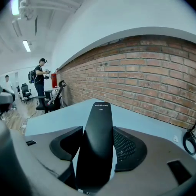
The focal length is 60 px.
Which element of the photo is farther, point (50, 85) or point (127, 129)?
point (50, 85)

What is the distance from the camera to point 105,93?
0.71m

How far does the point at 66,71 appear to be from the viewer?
153.8cm

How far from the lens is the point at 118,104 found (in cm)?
61.2

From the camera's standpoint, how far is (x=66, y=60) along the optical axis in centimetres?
103.6

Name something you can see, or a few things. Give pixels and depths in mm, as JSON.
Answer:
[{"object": "handset", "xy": [98, 142], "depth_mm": 78}]

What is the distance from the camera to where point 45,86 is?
2388mm

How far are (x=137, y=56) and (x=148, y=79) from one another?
21.5 centimetres

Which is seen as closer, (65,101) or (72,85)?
(72,85)

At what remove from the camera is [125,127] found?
33.6 cm

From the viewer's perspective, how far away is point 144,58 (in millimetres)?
337

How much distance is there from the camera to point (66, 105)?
89.87 inches

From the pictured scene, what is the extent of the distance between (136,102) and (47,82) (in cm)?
369.2

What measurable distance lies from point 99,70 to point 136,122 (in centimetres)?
67.5

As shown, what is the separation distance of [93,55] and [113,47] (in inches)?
11.94

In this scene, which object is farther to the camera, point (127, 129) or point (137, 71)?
point (137, 71)

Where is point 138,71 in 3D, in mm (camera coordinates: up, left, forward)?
(221, -340, 405)

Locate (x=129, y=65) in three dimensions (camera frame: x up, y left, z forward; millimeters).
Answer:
(292, -280, 442)
